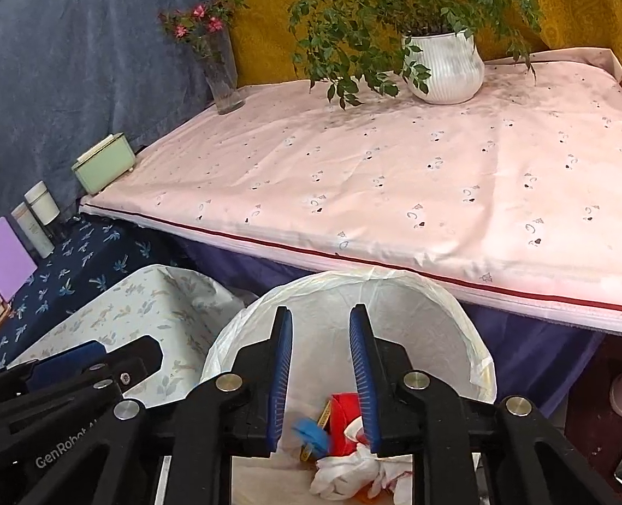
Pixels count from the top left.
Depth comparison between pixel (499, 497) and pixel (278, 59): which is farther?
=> pixel (278, 59)
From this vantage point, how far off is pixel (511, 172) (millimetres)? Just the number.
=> 343
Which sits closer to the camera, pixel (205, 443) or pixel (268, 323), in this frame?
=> pixel (205, 443)
